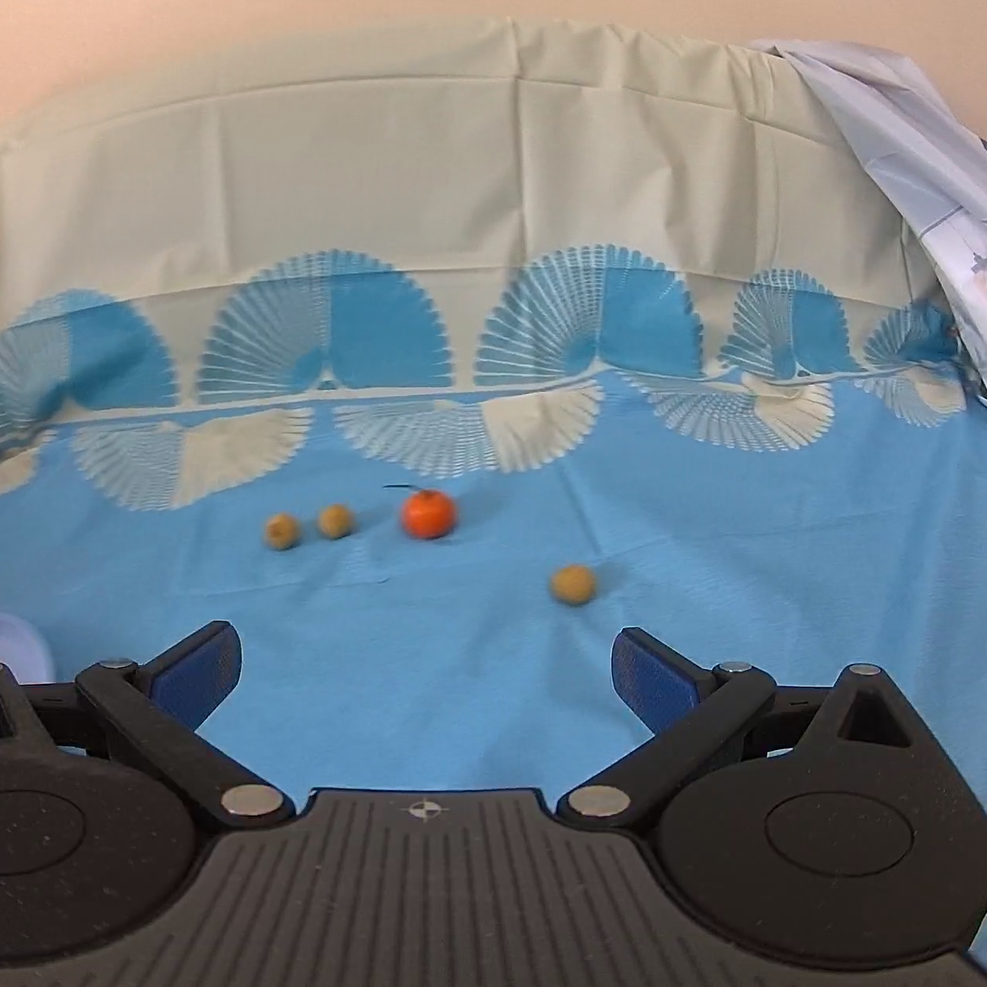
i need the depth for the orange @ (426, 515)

16.7 inches.

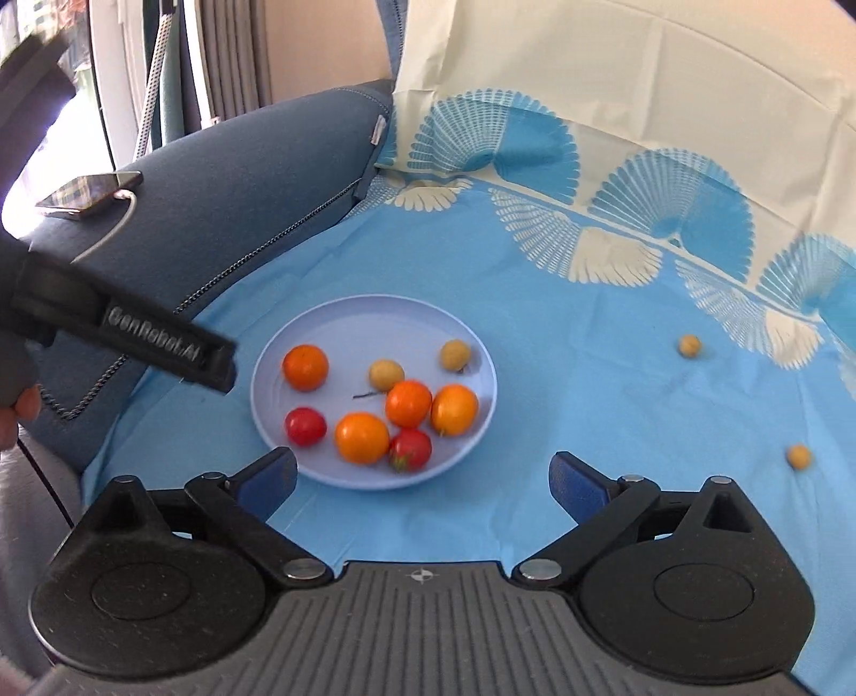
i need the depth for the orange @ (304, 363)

12.0 inches.

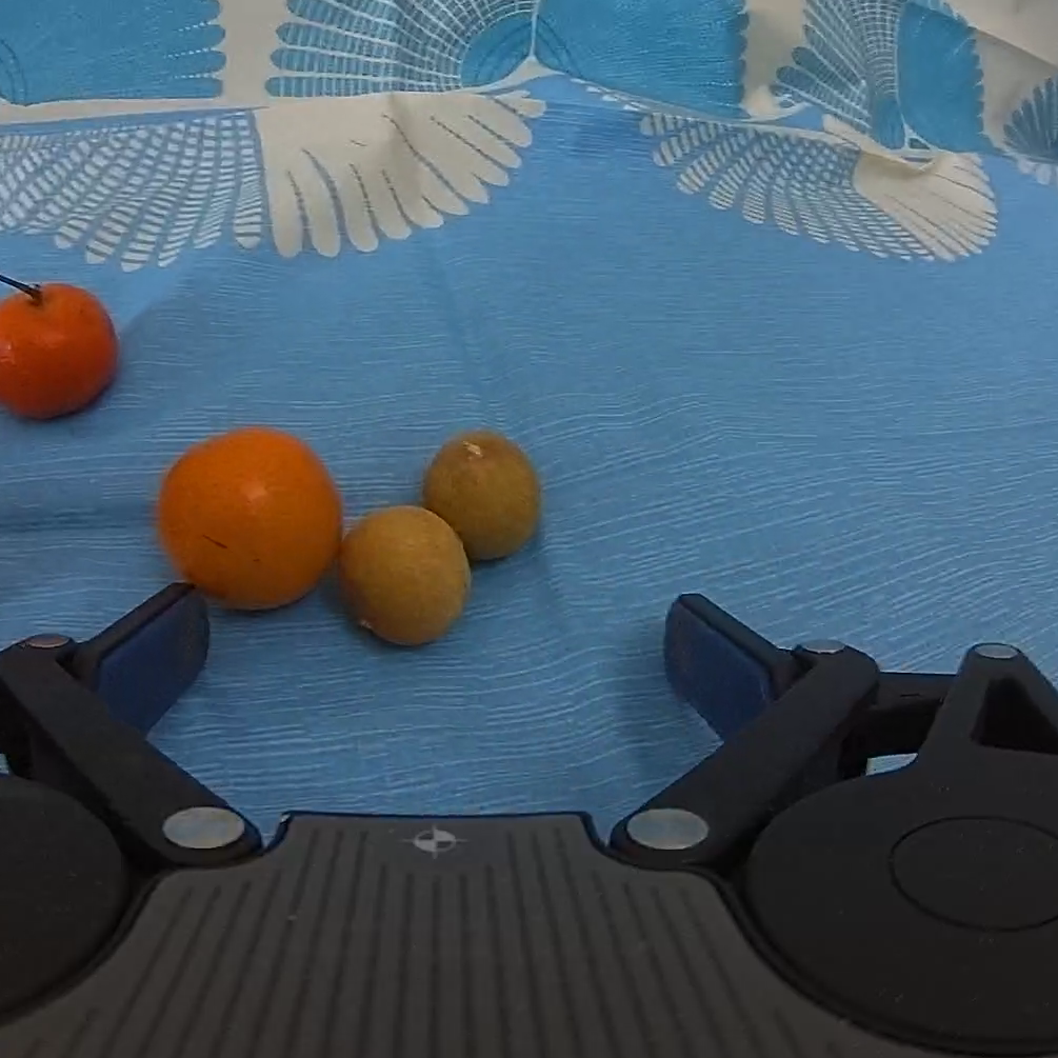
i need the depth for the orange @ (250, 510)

5.5 inches.

